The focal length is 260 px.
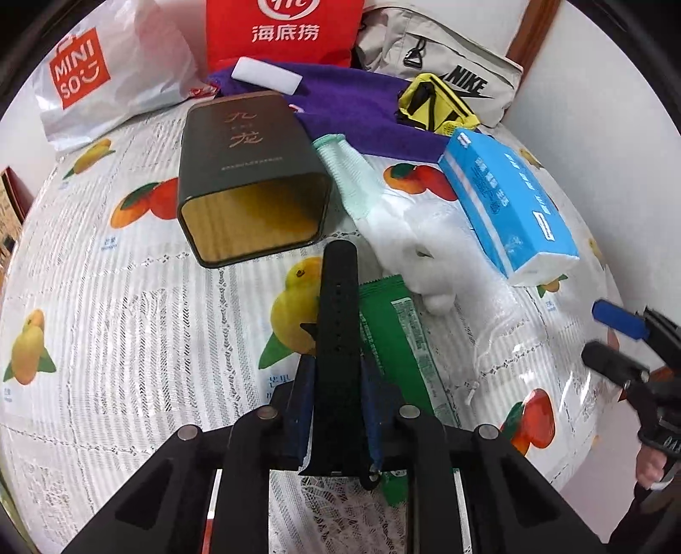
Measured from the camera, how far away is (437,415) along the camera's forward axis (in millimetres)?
135

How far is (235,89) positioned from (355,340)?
0.972 ft

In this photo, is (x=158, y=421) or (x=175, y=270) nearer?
(x=158, y=421)

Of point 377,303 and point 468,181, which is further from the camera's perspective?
point 468,181

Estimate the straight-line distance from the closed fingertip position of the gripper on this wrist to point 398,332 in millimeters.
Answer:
37

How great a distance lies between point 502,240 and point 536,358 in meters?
0.101

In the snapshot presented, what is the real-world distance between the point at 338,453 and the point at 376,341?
60 mm

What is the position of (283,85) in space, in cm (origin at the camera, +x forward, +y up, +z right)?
(23.6, 25.4, -6.4)

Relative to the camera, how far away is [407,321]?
0.466 ft

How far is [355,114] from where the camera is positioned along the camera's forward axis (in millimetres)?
259

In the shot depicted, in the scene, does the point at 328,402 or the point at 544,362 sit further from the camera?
the point at 544,362

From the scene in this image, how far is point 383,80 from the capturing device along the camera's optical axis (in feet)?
1.000

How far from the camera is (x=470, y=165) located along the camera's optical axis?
198 millimetres

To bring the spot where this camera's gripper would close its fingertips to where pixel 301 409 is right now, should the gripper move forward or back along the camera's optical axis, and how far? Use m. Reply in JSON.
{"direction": "back", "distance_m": 0.048}

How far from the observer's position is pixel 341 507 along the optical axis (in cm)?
10.5

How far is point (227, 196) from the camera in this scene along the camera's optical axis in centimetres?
10.8

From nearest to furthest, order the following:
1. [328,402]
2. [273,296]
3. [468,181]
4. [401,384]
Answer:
[328,402], [401,384], [273,296], [468,181]

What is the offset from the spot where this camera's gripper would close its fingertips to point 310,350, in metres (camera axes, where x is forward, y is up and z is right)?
(0.009, 0.005, -0.014)

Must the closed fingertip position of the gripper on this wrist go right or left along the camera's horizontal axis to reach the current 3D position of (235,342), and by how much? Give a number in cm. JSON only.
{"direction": "left", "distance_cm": 5.6}

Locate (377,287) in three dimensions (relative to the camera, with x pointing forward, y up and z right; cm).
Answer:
(14.6, 0.5, 2.3)

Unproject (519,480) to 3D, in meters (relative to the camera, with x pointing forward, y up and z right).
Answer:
(0.044, -0.050, 0.050)

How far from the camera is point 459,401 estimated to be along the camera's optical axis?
14.1 cm

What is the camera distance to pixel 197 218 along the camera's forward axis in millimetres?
112

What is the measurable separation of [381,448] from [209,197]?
12.0 centimetres

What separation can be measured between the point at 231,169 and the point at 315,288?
0.278 feet

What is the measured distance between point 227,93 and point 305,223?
0.212 metres

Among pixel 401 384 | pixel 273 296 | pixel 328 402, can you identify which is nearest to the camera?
pixel 328 402
